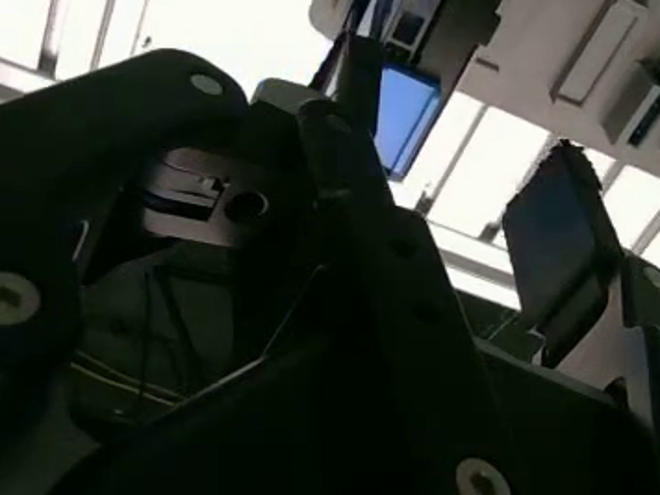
Out of point (x=123, y=356) and point (x=581, y=167), the one further from the camera is point (x=123, y=356).
From where the picture was taken, point (x=50, y=69) is about 364 millimeters away.
Of point (x=253, y=177) and point (x=631, y=195), the shallower in depth is point (x=253, y=177).
The depth of point (x=45, y=364) is 65 millimeters.
The range from the camera to point (x=601, y=139) is 345 millimeters.
